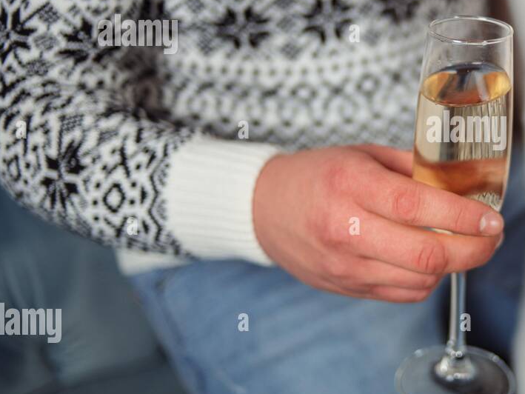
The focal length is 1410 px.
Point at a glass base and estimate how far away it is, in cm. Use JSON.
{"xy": [455, 384], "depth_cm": 79.4}
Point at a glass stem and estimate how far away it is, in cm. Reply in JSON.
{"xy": [456, 336], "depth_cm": 78.9}
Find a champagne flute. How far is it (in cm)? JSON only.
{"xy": [475, 175], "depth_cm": 69.6}
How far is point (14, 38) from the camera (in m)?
0.78
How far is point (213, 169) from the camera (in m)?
0.76
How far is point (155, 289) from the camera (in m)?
0.90
